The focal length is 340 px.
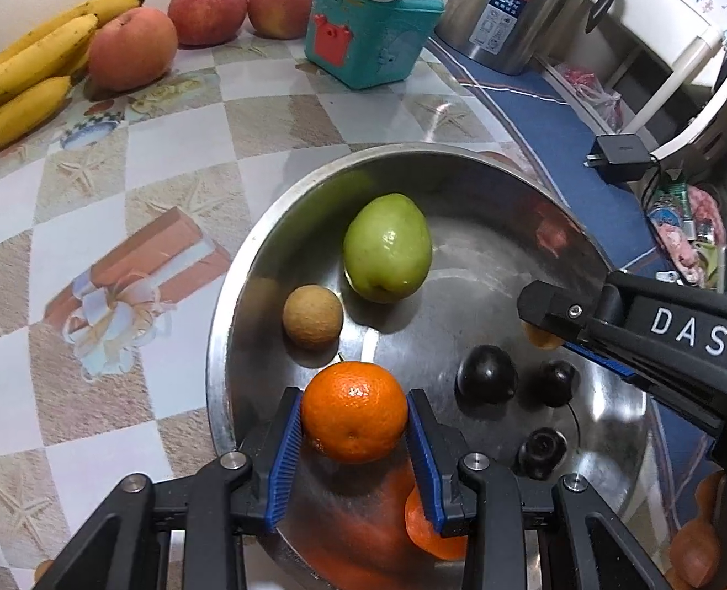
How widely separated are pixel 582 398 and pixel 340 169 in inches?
7.27

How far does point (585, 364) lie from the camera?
0.569ft

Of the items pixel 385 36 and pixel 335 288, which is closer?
pixel 335 288

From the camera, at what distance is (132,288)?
0.13m

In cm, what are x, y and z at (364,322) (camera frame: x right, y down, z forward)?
(0.1, 1.2, 15.3)

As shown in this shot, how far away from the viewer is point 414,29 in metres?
0.19

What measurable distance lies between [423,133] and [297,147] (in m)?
0.09

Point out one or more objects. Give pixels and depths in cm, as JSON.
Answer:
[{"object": "green fruit", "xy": [387, 249], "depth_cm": 13.4}, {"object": "tangerine", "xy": [354, 411], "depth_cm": 9.7}, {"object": "teal box", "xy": [370, 38], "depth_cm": 18.0}, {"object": "steel bowl", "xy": [256, 273], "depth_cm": 11.6}, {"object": "small brown longan", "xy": [313, 317], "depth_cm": 12.6}]

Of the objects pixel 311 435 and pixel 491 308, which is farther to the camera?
pixel 491 308

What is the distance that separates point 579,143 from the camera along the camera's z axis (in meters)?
0.30

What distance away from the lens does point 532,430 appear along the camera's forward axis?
153 mm

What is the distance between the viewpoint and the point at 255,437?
84 mm

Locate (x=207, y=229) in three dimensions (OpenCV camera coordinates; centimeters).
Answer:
(-7.5, -3.2, 14.9)

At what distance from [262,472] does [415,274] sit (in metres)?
0.10

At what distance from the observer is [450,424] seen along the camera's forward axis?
5.69 inches

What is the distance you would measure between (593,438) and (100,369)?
0.855 feet

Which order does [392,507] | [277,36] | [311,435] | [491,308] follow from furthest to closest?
1. [277,36]
2. [491,308]
3. [392,507]
4. [311,435]

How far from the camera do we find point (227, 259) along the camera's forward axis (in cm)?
14.6
